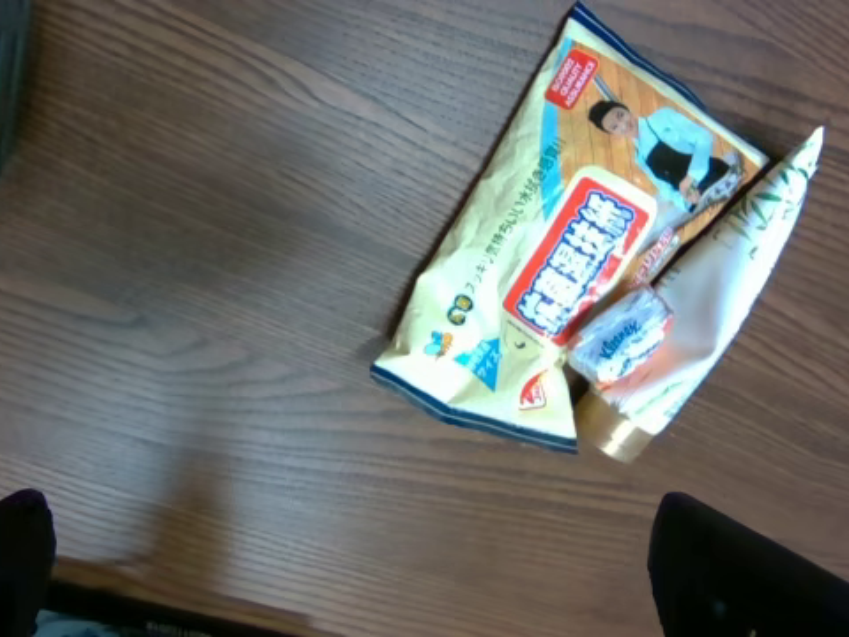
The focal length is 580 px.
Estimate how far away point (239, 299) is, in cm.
33.9
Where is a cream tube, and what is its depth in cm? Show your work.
Position in the image: (708, 285)
Edge pixels: (605, 450), (801, 145)
Size in pixels = sqrt((801 - 605)^2 + (450 - 145)^2) = 363 px
True size ≈ 20.9 cm
Distance from the camera = focal length * true size / size in pixels = 580 * 20.9 / 363 = 33.4 cm
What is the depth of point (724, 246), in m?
0.331
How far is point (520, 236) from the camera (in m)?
0.329
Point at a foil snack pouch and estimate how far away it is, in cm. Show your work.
Position in the image: (618, 168)
Edge pixels: (457, 424), (672, 80)
Size in pixels = sqrt((672 - 457)^2 + (424 - 80)^2) = 406 px
True size ≈ 23.2 cm
Distance from the camera = focal length * true size / size in pixels = 580 * 23.2 / 406 = 33.1 cm
